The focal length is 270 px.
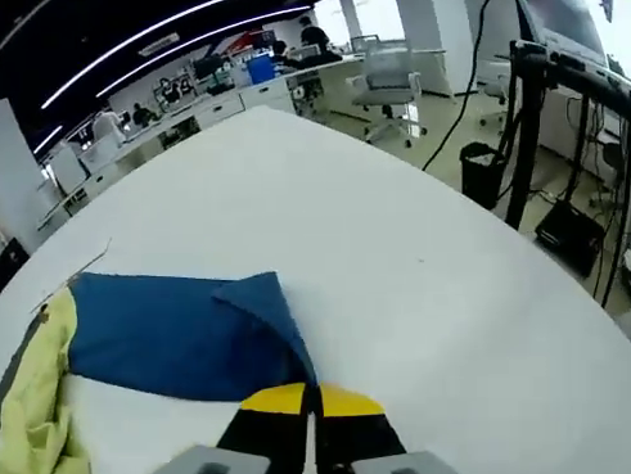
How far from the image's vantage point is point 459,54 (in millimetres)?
2813

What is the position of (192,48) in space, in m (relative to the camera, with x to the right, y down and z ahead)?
(-2.697, -4.353, 4.557)

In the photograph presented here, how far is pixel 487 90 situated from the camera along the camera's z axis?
6.390 feet

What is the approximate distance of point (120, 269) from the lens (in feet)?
1.032

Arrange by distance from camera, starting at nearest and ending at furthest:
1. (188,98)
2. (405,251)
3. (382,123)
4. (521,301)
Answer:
1. (521,301)
2. (405,251)
3. (382,123)
4. (188,98)

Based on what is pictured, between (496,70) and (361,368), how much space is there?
6.399ft

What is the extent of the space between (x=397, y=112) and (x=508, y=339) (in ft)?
9.380

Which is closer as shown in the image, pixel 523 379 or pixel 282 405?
pixel 282 405

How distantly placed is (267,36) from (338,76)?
248.6 cm

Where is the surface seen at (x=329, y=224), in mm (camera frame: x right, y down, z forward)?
(14, -12, 258)

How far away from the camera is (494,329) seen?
13.6cm

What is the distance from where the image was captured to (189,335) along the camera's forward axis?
0.189m

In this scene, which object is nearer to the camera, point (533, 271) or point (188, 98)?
point (533, 271)

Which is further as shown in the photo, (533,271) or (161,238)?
(161,238)

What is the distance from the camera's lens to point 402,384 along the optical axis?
130mm

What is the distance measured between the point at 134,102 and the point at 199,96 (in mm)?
1696

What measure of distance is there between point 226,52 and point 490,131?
18.403 feet

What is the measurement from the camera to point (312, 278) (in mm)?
211

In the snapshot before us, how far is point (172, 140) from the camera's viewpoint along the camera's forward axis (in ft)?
12.787

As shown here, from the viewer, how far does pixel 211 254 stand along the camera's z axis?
27.4cm

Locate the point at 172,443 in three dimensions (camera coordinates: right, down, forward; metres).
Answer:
(-0.095, 0.136, 0.123)

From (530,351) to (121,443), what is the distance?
0.973 ft

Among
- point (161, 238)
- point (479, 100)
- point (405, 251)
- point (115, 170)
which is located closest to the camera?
point (405, 251)
